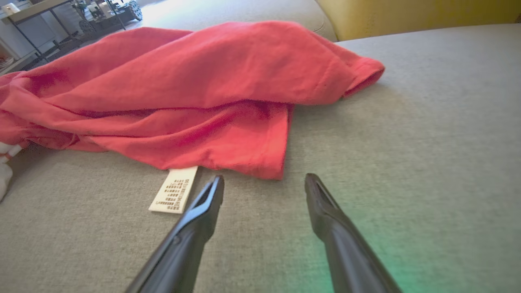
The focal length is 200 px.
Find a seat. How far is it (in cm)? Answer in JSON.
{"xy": [427, 143], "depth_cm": 15.6}
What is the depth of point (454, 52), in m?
0.24
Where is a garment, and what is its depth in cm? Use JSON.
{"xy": [204, 89], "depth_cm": 17.4}
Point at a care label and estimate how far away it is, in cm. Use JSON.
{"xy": [174, 190], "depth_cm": 15.5}
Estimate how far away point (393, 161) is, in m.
0.15
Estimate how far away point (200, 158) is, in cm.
16.4
